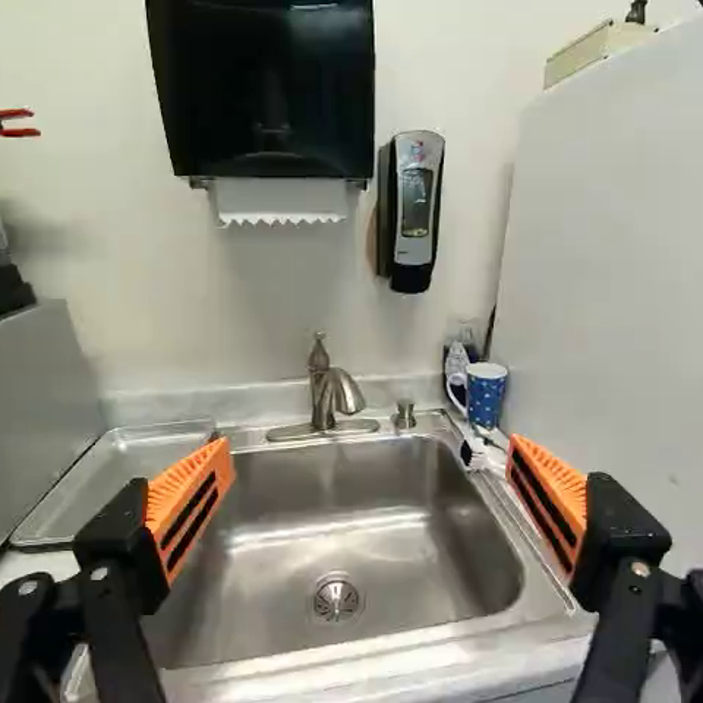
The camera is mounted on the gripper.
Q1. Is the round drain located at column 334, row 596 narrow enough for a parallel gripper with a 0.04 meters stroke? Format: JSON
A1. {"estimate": false}

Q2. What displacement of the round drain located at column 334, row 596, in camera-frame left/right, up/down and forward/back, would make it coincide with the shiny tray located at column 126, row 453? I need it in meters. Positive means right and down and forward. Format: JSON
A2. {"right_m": -0.455, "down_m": -0.262, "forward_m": 0.072}

